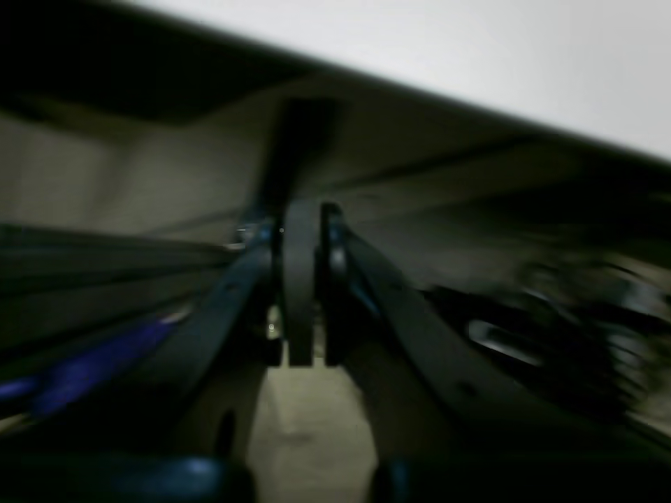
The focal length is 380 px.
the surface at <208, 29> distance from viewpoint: 13.1 cm
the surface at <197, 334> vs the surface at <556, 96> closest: the surface at <197, 334>
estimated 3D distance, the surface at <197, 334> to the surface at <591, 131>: 14.5 cm
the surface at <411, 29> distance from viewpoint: 13.2 cm
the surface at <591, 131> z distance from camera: 13.5 cm
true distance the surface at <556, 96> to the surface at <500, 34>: 2.9 cm
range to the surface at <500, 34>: 13.3 cm
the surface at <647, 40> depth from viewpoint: 13.5 cm
